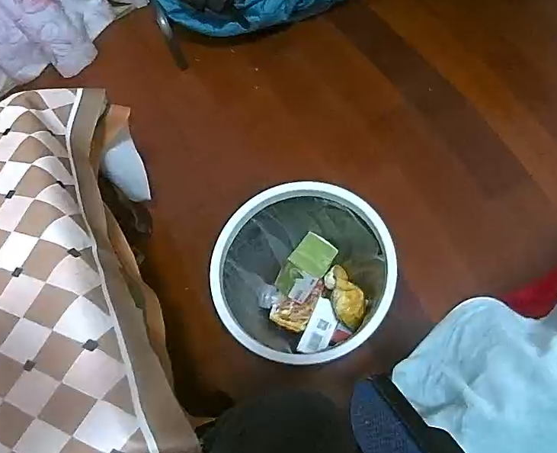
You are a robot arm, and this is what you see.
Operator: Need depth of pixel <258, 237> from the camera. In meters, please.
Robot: 0.716 m
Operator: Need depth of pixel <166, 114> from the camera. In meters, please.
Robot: 1.140 m
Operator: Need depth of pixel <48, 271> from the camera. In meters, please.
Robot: 0.493 m
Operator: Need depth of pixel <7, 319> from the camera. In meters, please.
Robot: 0.476 m
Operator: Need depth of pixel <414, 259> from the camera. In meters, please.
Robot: 0.887 m
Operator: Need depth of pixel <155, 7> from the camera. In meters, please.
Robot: 1.077 m
